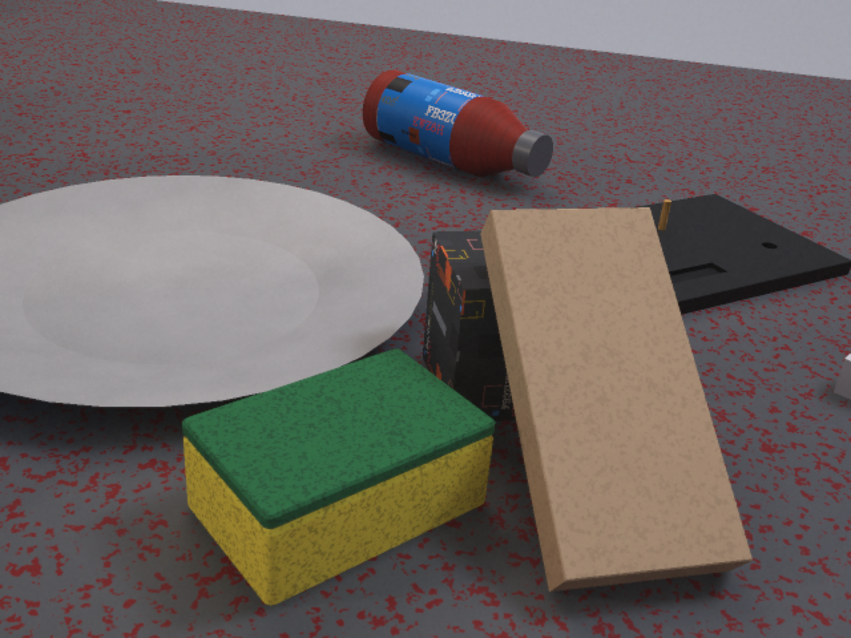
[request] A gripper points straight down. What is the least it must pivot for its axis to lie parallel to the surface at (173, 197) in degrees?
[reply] 76
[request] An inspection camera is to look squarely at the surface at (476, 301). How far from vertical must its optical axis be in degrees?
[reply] 90
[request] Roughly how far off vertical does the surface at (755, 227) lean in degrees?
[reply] 90
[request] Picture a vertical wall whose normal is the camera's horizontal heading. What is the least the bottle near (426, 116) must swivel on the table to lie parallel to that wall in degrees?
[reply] 42
